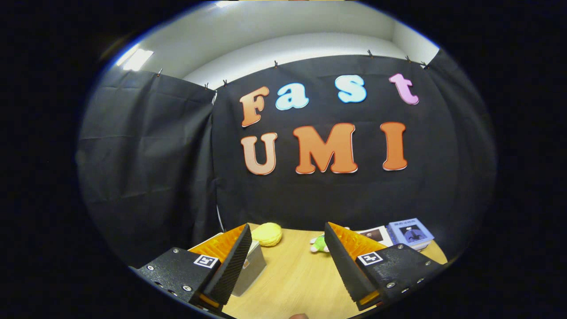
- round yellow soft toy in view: Yes.
